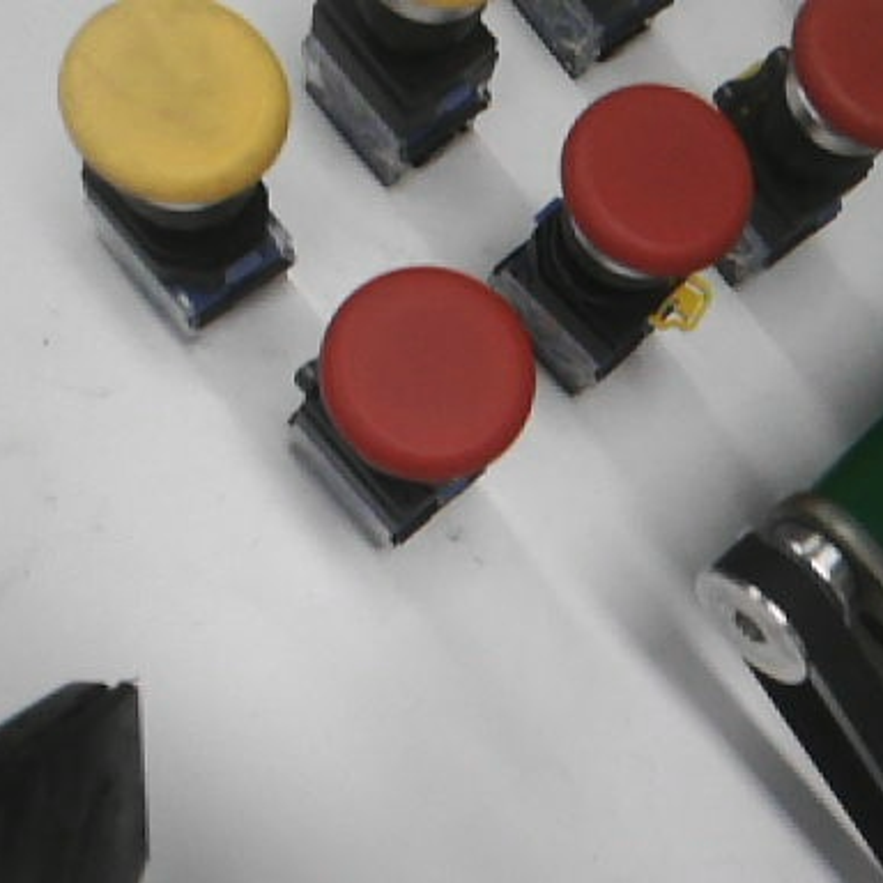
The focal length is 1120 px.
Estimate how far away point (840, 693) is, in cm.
21.3
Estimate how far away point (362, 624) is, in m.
0.258
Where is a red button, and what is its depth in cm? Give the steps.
Location: (658, 173)
Opposite edges: (586, 109), (726, 249)
Size in the image = sqrt((726 - 586)**2 + (249 - 109)**2) = 198 px
Actual size ~ 3.7 cm
Distance = focal length * actual size / size in the image = 1120 * 3.7 / 198 = 20.9 cm
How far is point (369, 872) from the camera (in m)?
0.249
